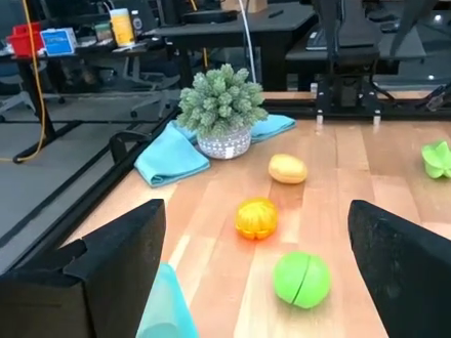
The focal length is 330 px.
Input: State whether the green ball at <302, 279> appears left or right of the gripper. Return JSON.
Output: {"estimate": "right"}
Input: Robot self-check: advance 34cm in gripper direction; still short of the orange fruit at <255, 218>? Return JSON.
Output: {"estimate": false}
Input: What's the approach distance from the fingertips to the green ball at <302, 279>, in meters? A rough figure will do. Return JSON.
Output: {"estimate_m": 0.14}
